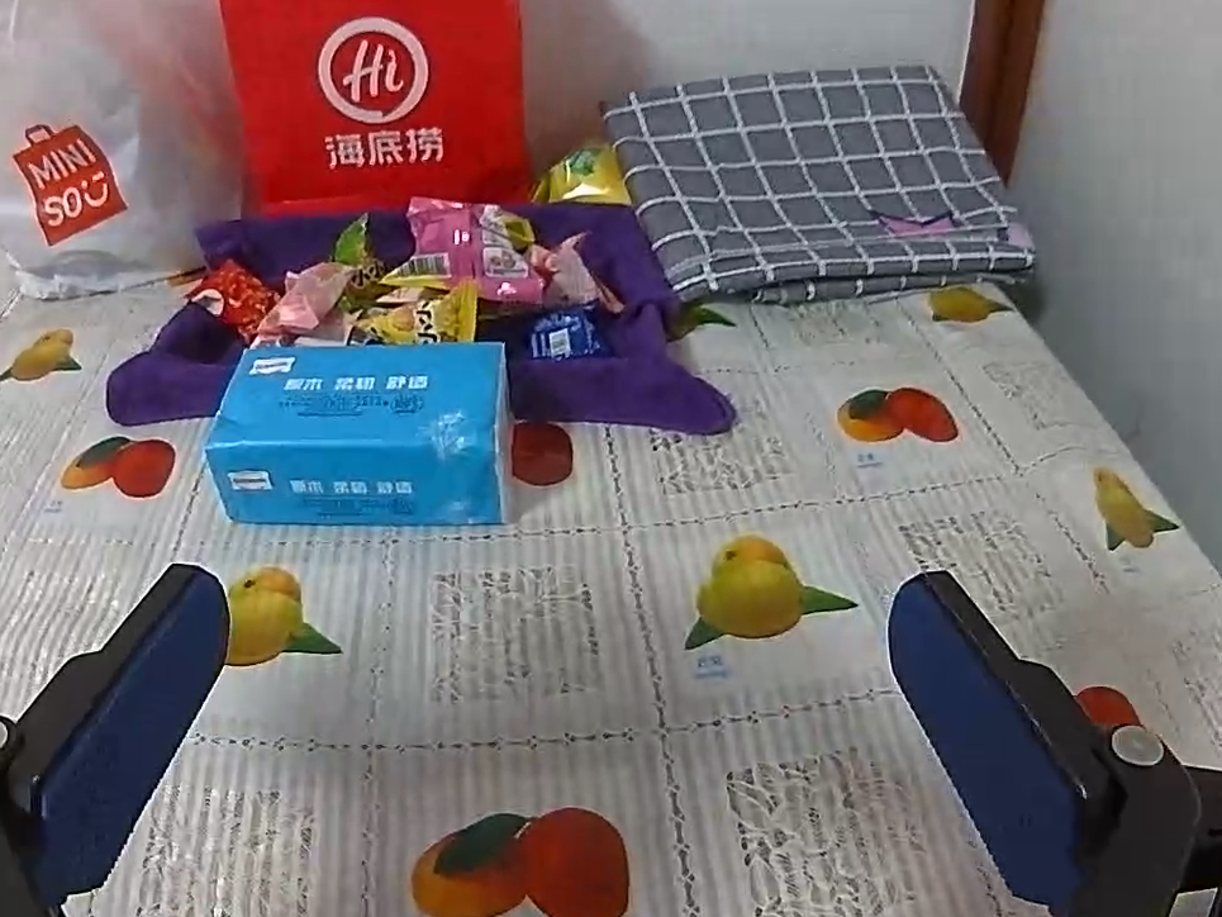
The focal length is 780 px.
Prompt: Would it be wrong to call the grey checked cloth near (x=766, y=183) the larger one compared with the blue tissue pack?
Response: no

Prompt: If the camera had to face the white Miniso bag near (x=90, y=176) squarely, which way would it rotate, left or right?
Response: left

